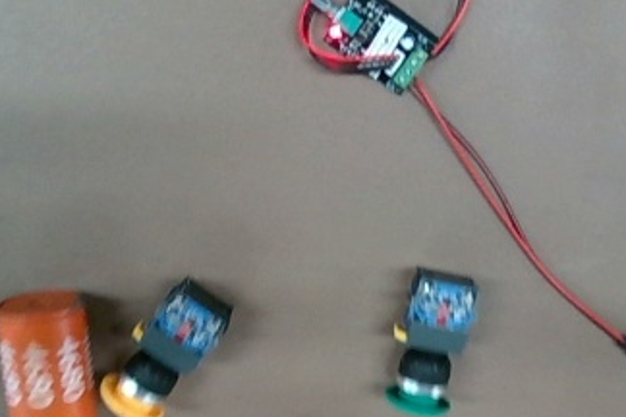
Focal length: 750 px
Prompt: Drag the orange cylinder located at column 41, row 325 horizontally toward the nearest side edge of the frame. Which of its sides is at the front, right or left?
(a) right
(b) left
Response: (b)

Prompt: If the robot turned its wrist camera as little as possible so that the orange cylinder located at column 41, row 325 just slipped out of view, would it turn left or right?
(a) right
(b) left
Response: (a)

